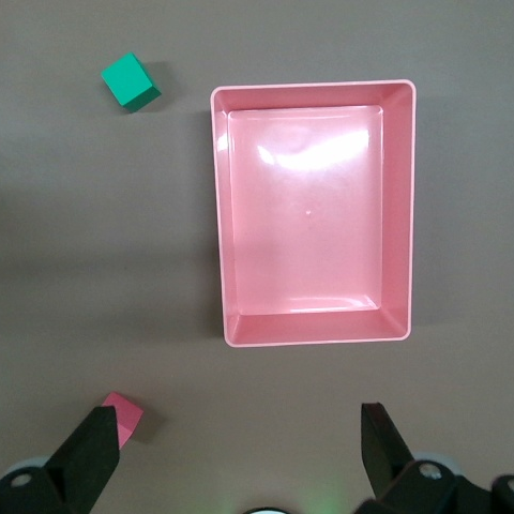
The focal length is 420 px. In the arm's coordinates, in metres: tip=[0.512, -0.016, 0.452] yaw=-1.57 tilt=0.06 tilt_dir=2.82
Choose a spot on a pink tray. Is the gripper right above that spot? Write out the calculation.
Pink tray: pixel (314, 88)
Spot straight below the gripper: (262, 246)
Offset right in the image ≈ 0.067 m
Offset up in the image ≈ 0.203 m
Image right, in the arm's axes = (cos(yaw), sin(yaw)) = (cos(-1.57), sin(-1.57)) = (0.001, -1.000)
Image up, in the arm's axes = (-sin(yaw), cos(yaw)) = (1.000, 0.001)
Move = offset right × image right + offset up × image up = 0.067 × (0.001, -1.000) + 0.203 × (1.000, 0.001) = (0.203, -0.067) m
New position = tip + move = (0.512, -0.016) + (0.203, -0.067) = (0.715, -0.083) m
Distance to move = √(0.203² + (-0.067)²) = 0.214 m
Lined up (within 0.02 m)? 0.214 ≥ 0.02, so no
